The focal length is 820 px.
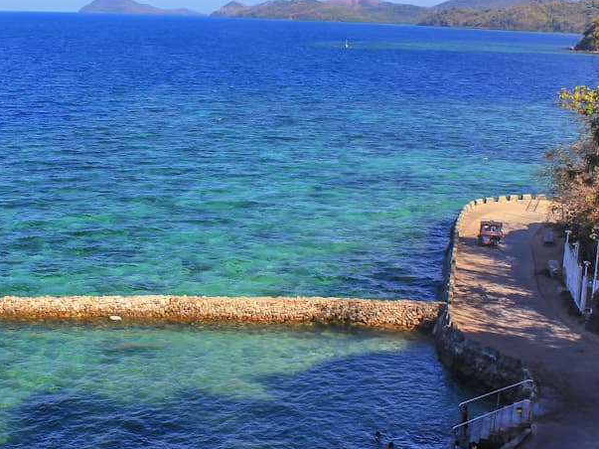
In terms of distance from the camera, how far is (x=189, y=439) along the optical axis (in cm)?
2525

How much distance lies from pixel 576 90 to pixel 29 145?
45402 millimetres

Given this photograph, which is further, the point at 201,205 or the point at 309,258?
the point at 201,205

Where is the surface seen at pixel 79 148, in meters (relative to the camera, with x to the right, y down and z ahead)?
(-19.11, -6.60, 69.83)

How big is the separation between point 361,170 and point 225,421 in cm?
4174

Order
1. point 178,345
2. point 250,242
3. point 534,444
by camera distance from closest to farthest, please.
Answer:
point 534,444 < point 178,345 < point 250,242

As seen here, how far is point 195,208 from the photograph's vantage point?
173 feet

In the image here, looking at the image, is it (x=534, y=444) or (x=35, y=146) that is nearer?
(x=534, y=444)

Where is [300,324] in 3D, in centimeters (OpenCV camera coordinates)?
(0, 419, 3500)

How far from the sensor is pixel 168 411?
26.9 metres

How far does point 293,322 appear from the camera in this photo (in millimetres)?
35037

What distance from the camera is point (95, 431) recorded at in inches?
1002

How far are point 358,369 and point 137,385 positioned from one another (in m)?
8.11

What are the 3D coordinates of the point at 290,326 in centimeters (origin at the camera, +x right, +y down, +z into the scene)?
(-42, 425, 3481)

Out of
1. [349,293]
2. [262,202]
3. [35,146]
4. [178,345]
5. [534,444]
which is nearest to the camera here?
[534,444]

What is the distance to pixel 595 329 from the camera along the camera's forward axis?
103 feet

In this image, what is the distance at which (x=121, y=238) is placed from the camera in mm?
45528

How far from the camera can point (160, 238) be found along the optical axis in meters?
45.9

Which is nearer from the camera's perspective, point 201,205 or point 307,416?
point 307,416

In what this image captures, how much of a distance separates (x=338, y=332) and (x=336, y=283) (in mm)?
5663

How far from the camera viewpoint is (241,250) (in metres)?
44.2

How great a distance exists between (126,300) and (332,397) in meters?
11.0

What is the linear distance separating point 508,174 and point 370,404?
140ft
